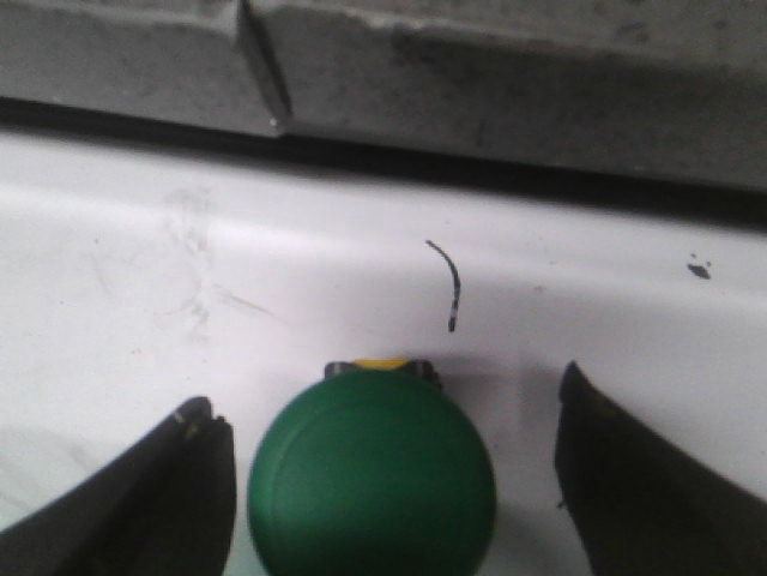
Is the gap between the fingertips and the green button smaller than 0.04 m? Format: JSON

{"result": true}

